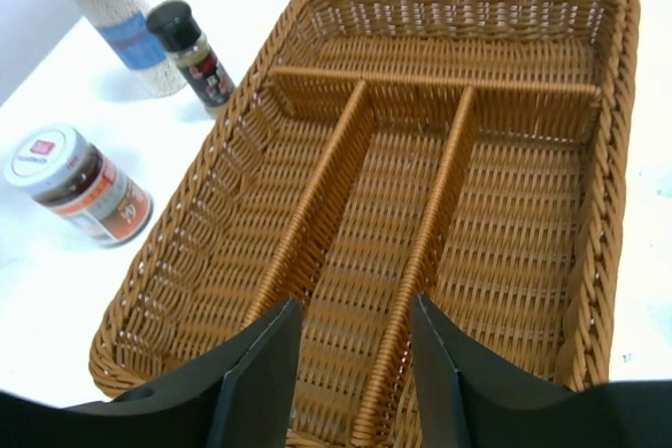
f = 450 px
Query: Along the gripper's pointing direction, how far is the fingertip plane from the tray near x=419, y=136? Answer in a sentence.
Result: For the fingertips to be even with the tray near x=419, y=136, the arm must advance 22.9 cm.
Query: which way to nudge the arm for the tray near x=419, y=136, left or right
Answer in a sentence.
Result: To line up with the tray near x=419, y=136, the gripper must shift right.
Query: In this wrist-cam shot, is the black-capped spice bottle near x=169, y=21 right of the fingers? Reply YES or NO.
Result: NO
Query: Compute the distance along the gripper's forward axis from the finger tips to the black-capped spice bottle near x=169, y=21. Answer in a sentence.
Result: To be level with the black-capped spice bottle near x=169, y=21, the gripper must still advance 30.1 cm.
